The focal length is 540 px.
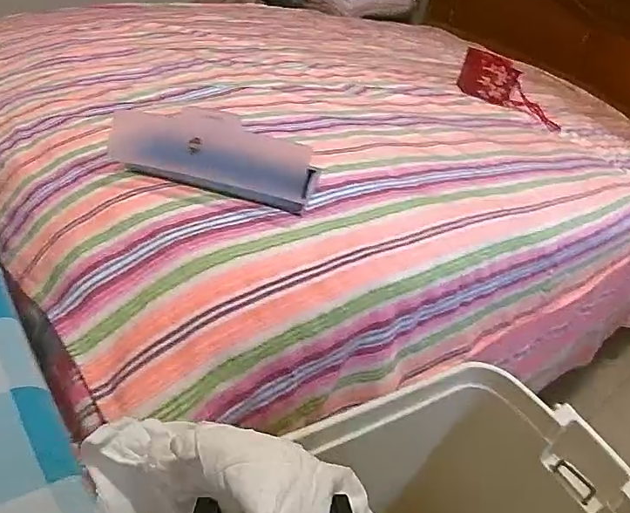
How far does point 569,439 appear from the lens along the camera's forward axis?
0.845 ft

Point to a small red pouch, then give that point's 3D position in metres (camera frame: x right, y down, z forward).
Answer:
(490, 72), at (0.345, -0.378, 0.992)

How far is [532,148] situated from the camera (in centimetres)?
76.7

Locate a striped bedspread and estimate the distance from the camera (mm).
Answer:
[350, 180], 460 mm

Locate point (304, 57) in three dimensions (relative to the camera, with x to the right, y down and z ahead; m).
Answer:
(-0.012, -0.368, 0.940)

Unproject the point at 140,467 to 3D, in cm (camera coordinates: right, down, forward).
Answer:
(-4.2, 5.0, 11.8)

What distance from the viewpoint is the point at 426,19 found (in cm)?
242.3

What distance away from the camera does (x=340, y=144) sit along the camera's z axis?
530 millimetres

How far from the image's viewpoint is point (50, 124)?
19.37 inches

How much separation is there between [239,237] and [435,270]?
0.515 feet

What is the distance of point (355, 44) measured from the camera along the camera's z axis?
48.55 inches

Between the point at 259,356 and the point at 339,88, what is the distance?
1.815ft

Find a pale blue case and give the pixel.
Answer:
(215,158)

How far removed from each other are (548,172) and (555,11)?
1.686m

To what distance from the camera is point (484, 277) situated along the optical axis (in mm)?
468

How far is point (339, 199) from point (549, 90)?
55.24 inches

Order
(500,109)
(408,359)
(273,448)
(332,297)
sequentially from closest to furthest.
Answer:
(273,448)
(332,297)
(408,359)
(500,109)

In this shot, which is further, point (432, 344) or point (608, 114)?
point (608, 114)

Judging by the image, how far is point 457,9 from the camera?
7.439 feet

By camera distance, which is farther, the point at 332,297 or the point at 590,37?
the point at 590,37
